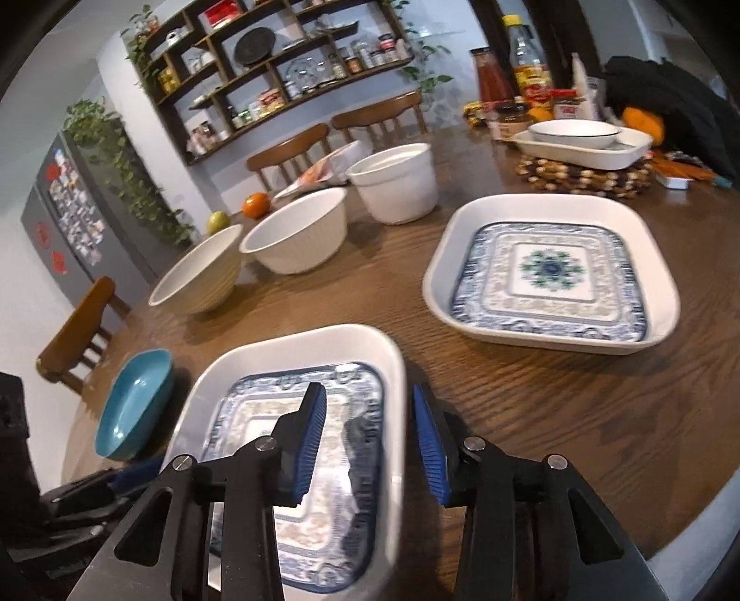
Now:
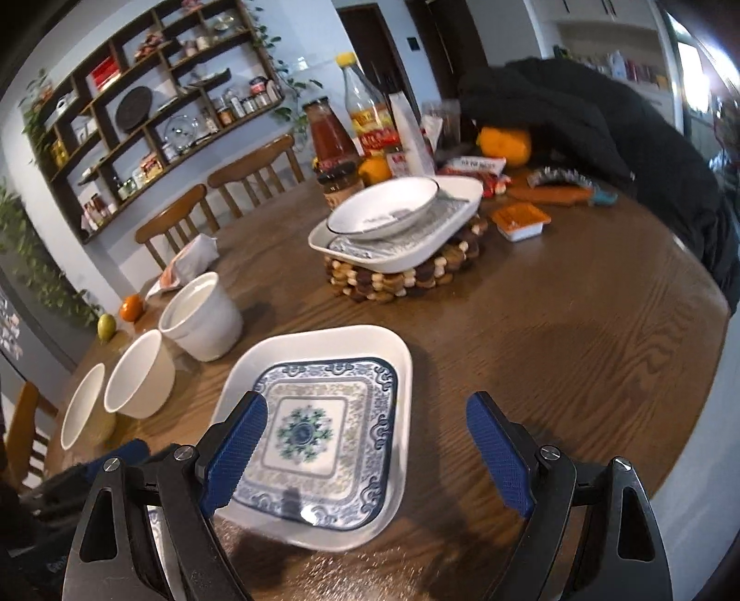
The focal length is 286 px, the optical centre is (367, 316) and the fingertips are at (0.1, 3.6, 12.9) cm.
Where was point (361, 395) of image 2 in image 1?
[598, 246]
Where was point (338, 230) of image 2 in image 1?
[549, 133]
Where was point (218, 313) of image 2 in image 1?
[425, 174]
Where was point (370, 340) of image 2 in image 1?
[600, 209]
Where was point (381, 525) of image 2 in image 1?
[651, 344]
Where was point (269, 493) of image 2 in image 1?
[526, 319]
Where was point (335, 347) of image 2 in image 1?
[562, 212]
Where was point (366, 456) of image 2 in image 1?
[620, 287]
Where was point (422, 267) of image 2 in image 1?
[620, 174]
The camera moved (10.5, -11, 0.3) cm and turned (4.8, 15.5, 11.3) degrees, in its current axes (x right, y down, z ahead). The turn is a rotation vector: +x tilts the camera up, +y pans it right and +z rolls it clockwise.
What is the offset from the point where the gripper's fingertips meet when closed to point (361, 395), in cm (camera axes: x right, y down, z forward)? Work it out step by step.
Same point in image 1: (598, 246)
Lens distortion: too large to triangulate
Depth by eye ≈ 17.9 cm
Right of the camera ≈ -0.4 cm
Down from the camera ≈ 5.1 cm
From the fingertips = (right, down, depth) − fingertips = (-0.4, 5.1, 17.9) − (0.1, 3.6, 12.9) = (-0.5, 1.5, 5.0) cm
Would closing now pinch that exact spot? no
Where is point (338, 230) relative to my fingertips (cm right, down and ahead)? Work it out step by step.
Same point in image 1: (549, 133)
Lens distortion: too large to triangulate
Depth by eye ≈ 26.0 cm
Right of the camera ≈ -2.8 cm
Down from the camera ≈ -8.1 cm
From the fingertips = (right, down, depth) − fingertips = (-2.8, -8.1, 26.0) − (0.1, 3.6, 12.9) = (-2.9, -11.7, 13.1) cm
Would closing now pinch that exact spot? no
